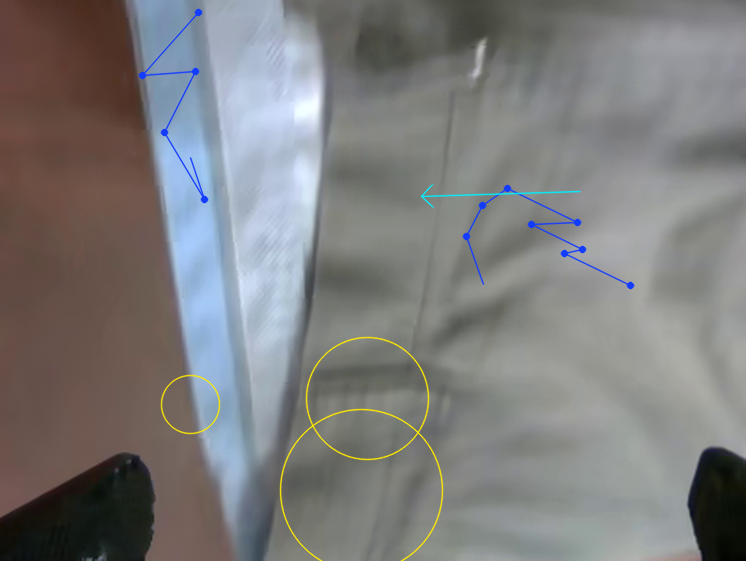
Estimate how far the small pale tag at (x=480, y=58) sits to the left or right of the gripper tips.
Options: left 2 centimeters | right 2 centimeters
right 2 centimeters
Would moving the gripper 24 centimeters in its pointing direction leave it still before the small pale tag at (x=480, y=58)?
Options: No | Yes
No
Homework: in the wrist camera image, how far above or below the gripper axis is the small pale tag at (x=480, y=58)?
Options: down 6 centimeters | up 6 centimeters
up 6 centimeters
